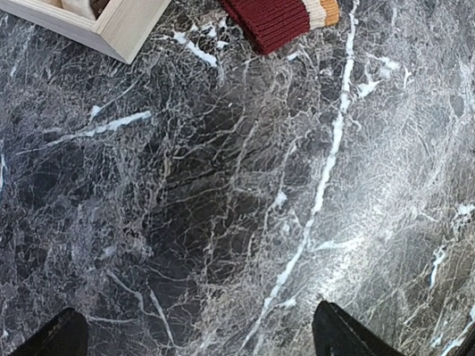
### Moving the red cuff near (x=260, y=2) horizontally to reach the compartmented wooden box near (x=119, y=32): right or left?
left

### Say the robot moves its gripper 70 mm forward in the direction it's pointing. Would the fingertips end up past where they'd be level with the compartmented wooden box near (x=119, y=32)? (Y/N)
N.

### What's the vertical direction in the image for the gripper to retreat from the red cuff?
down

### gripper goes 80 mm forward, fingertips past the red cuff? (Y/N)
N.

